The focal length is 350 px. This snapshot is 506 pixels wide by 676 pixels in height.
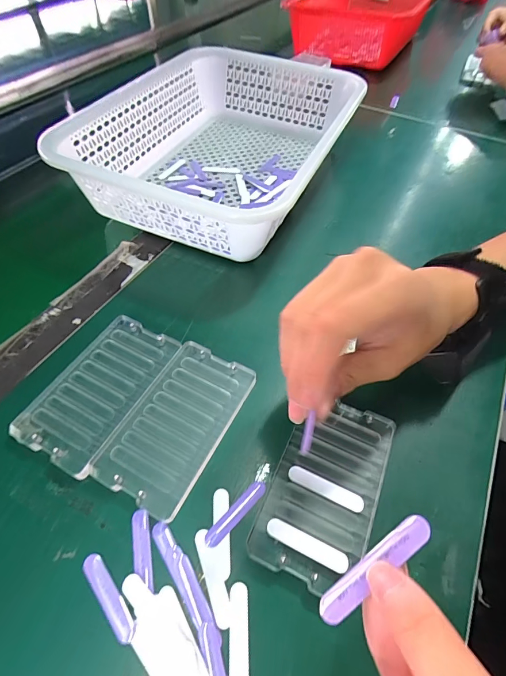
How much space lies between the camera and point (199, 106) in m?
0.540

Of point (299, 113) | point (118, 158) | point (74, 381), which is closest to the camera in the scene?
point (74, 381)

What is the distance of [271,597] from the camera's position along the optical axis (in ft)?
0.679

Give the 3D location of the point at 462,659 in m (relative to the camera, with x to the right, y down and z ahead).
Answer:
(0.058, 0.088, 0.096)

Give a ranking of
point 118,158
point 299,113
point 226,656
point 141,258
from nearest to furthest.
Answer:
1. point 226,656
2. point 141,258
3. point 118,158
4. point 299,113

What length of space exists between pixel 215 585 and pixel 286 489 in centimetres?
6.9

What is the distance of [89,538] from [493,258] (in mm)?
357

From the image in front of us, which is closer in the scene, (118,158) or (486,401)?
(486,401)

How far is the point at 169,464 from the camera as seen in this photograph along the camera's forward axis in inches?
9.37

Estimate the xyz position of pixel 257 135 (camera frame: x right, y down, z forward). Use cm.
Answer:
(0.8, -31.4, 54.1)

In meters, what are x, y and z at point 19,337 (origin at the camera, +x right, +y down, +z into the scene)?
(-0.206, 0.000, 0.307)

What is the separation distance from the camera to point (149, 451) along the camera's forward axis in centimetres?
24.3

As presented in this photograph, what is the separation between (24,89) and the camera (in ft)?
2.008

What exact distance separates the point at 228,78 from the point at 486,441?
58.9 centimetres

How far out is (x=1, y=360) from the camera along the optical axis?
0.294 meters

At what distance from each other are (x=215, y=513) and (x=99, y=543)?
2.91 inches

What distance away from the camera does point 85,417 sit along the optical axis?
0.255m

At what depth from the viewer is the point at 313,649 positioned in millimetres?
194

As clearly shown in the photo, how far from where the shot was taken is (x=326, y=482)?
234 mm

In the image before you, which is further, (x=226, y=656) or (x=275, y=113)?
(x=275, y=113)

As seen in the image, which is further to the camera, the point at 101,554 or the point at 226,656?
the point at 101,554

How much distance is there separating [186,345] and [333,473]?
0.153 m

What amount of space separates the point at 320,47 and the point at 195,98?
61.0 centimetres
